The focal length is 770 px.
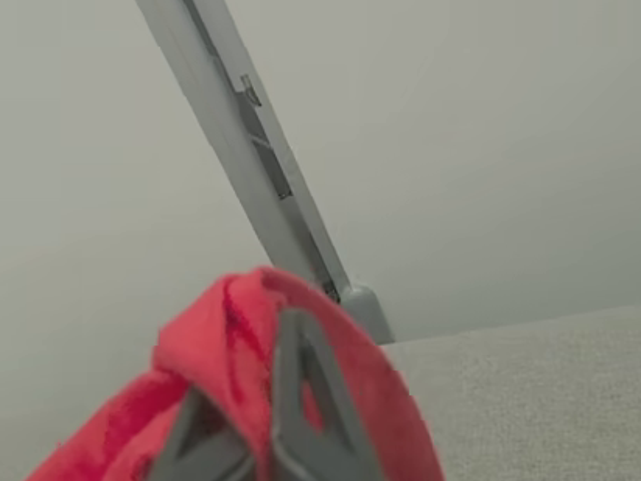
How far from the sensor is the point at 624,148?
0.69 m

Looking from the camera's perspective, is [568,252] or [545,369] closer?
[545,369]

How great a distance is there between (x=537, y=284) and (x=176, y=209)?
1.237ft

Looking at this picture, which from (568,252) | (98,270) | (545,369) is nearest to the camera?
(545,369)

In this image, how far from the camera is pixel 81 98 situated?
0.76 meters

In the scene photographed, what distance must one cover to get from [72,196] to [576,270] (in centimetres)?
52.8

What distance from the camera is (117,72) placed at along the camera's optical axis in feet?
2.41

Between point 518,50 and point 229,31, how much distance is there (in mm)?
255

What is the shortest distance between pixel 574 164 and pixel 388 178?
16.8 cm

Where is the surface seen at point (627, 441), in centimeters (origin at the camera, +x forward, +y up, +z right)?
(38.9, -9.7, 14.7)

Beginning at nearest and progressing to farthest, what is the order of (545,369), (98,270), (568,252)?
(545,369)
(568,252)
(98,270)

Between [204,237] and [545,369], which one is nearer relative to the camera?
[545,369]

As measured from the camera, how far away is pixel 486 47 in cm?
66.6

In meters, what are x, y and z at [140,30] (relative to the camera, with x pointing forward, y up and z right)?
(0.708, 0.196, -0.168)

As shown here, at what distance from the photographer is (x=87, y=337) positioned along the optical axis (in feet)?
3.15

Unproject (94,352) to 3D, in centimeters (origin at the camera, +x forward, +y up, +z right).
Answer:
(97.1, -14.3, -28.7)

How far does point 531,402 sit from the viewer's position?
437 millimetres

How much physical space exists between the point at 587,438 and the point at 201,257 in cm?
53.0

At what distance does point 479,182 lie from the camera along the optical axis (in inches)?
29.16

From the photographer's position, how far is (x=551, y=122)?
0.69 metres

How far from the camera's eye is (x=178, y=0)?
2.265 feet

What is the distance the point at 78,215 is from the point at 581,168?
522 mm
